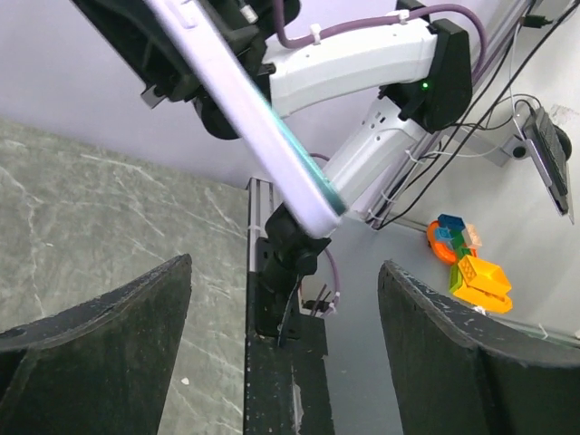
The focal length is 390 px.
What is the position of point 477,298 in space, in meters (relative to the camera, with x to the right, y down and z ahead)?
(0.398, 0.172, 0.816)

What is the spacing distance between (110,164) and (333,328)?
0.483 meters

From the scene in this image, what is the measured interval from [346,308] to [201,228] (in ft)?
0.927

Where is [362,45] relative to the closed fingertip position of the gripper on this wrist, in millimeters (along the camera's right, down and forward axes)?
(71, -180, 218)

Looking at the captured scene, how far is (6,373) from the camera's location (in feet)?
0.186

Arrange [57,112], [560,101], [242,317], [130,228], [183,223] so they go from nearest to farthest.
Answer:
[242,317] → [130,228] → [183,223] → [57,112] → [560,101]

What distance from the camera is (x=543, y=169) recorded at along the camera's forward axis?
58.7 centimetres

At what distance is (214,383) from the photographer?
478mm

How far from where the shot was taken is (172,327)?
12.8cm

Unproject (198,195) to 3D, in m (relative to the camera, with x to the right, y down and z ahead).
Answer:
(-0.172, -0.042, 0.738)

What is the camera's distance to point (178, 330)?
0.442ft

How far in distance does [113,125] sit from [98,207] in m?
0.207

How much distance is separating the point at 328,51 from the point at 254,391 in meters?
0.401

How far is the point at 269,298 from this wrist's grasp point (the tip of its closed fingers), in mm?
455

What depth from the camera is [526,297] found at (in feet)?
4.966

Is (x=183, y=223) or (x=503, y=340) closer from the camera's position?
(x=503, y=340)

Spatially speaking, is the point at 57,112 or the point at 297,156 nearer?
the point at 297,156

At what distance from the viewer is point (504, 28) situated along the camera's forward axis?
656 millimetres

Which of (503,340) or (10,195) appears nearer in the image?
(503,340)

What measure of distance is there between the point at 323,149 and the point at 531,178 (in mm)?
704

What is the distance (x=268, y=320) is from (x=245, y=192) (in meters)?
0.316

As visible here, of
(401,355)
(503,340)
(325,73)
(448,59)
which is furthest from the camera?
(448,59)

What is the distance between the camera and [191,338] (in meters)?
0.512

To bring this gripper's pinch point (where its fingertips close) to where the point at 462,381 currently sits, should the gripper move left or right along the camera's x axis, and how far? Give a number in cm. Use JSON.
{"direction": "right", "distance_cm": 3.4}

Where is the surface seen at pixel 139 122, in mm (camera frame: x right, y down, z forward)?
(-287, -180, 752)

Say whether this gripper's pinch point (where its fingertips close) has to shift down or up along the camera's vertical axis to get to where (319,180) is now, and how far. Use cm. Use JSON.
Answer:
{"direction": "up", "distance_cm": 3.0}

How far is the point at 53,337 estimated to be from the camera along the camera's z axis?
7.4 centimetres
